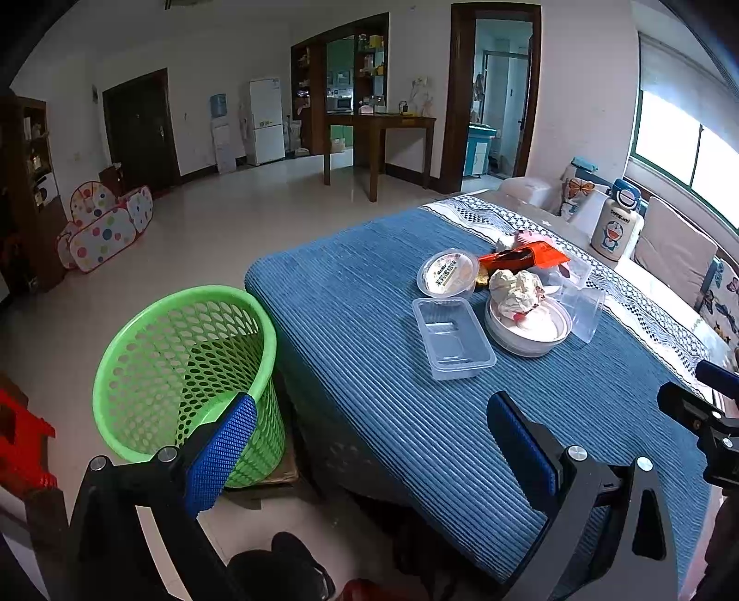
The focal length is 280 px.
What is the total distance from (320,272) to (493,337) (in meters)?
0.217

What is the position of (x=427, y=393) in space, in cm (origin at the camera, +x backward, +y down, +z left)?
(-22.8, 6.5, -4.9)

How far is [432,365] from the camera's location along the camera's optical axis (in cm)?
21.1

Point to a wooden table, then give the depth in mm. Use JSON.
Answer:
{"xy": [378, 133], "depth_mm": 1997}

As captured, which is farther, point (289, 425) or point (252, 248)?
point (252, 248)

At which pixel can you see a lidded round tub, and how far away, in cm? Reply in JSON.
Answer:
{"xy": [446, 273], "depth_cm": 30.5}

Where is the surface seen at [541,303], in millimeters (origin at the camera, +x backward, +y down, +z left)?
(-279, -12, -195)

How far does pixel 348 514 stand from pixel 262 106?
4.601 meters

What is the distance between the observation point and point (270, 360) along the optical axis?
0.908 ft

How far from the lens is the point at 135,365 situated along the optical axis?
31.4cm

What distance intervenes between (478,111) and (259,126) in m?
3.205

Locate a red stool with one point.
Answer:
[21,443]

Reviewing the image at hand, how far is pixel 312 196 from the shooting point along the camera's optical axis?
2.494 m

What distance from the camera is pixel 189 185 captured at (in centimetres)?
321.4

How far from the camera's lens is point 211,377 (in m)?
0.450

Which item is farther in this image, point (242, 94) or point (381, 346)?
point (242, 94)

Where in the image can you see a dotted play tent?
(104, 226)

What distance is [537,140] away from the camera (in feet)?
5.262

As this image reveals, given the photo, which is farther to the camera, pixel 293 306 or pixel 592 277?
pixel 592 277

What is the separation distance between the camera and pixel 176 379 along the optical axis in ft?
1.300

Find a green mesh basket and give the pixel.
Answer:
(185, 370)

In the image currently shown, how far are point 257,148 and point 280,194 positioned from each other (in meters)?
1.749
